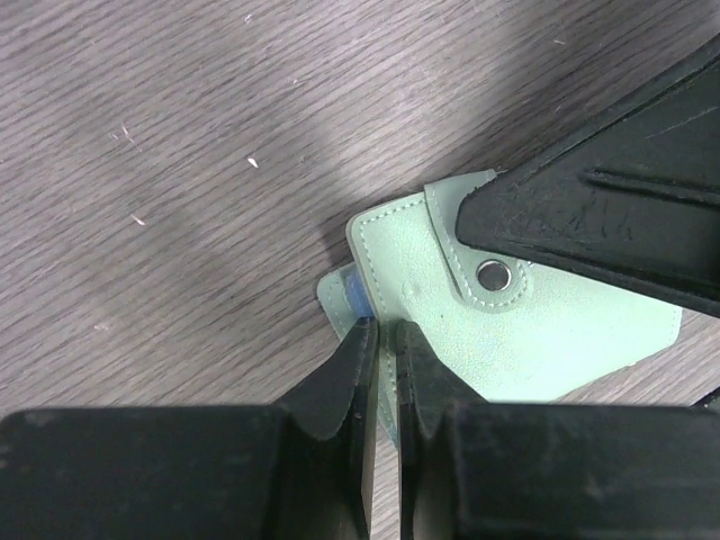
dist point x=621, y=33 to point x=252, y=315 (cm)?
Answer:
14.5 cm
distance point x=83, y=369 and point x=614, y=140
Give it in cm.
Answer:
15.5 cm
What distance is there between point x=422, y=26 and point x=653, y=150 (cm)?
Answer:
7.1 cm
